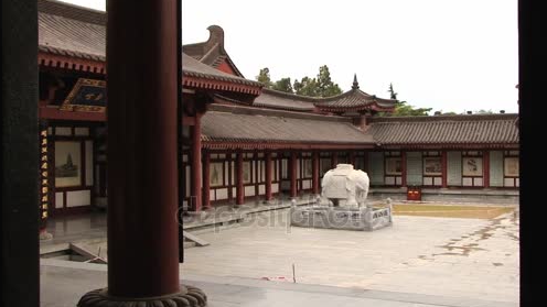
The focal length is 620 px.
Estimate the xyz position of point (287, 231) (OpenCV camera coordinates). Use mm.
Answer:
(437, 2477, 19588)

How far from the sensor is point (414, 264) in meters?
13.9

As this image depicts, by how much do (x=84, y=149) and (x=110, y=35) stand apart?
14.2m

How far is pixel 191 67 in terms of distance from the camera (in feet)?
62.4

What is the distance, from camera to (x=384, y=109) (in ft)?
123

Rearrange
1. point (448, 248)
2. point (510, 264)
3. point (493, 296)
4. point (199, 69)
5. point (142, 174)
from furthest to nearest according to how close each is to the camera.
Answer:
point (199, 69) → point (448, 248) → point (510, 264) → point (493, 296) → point (142, 174)

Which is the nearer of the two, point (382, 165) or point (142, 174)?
point (142, 174)

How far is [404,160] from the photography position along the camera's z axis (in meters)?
33.7

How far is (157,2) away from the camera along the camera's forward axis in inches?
213

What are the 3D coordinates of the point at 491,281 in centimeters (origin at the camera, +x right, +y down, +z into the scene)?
(421, 247, 1190)

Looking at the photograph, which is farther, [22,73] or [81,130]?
[81,130]

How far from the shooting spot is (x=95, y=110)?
53.4 feet

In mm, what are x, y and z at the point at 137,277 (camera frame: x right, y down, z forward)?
(-1197, 1095, 5469)

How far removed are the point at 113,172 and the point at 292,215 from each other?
15.7 metres

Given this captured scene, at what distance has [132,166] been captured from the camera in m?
5.45

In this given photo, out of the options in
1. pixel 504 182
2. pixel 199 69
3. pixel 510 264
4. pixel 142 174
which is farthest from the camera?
pixel 504 182

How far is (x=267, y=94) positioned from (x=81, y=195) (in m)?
24.1

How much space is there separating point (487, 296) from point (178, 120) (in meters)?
7.43

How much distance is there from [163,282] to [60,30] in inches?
496

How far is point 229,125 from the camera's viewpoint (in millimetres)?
24758

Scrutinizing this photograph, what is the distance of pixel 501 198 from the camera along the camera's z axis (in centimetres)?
3066

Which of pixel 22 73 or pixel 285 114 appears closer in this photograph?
pixel 22 73

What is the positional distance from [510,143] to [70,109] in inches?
865
